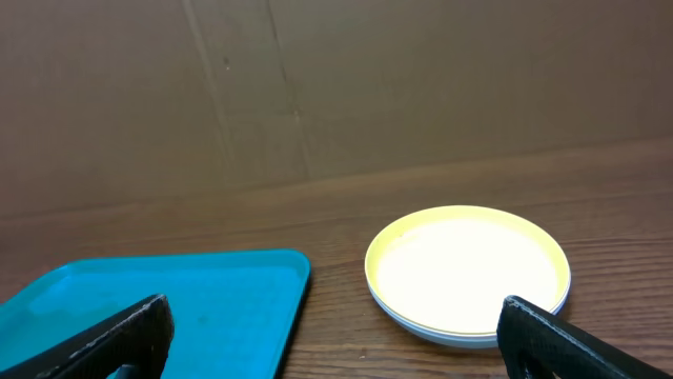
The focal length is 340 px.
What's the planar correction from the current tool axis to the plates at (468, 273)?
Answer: It's 13.6cm to the right and 15.1cm down.
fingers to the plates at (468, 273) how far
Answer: 29.0cm away.
